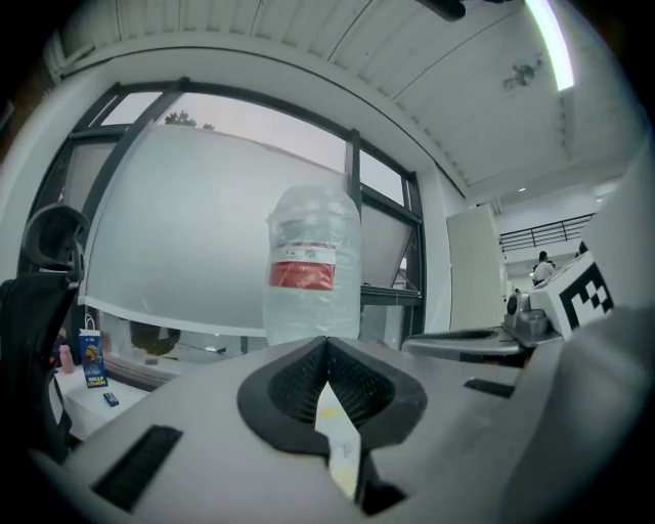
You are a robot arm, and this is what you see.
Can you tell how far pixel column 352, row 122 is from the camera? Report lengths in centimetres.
Roughly 118.3 centimetres.
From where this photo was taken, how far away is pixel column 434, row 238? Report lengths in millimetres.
Roughly 1391 millimetres.
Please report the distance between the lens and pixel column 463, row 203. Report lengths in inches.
Roughly 65.2 inches.
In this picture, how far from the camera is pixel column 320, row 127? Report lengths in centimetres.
Roughly 106.2 centimetres.
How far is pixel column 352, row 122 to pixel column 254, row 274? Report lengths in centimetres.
Roughly 159.7 centimetres.
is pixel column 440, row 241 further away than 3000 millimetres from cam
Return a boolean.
False
